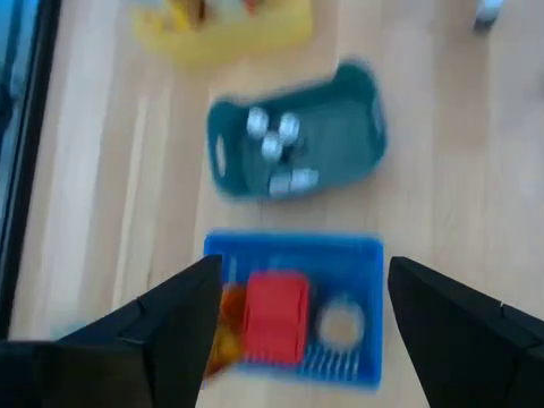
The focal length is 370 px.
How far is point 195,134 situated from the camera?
41.2cm

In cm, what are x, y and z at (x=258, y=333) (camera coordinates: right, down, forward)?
(-1.0, 9.7, 27.3)

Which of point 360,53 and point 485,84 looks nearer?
point 485,84

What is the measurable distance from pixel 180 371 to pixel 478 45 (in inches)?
15.20

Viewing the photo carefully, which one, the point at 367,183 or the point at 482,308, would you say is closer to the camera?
the point at 482,308

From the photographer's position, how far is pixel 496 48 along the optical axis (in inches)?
13.23

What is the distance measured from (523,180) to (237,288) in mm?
263

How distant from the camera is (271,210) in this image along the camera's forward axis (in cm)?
37.4

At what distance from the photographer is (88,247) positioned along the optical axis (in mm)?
429

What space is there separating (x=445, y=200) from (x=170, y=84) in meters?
0.33

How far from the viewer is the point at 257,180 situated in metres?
0.38

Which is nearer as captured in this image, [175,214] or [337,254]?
[337,254]

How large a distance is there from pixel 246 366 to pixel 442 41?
1.131ft

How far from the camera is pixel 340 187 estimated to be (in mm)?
357

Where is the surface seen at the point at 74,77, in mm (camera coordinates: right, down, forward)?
(-258, -165, 475)

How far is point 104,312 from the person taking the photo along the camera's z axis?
0.41 m

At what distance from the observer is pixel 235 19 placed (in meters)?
0.34

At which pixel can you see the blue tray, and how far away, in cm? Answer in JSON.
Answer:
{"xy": [315, 258], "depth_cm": 34.9}
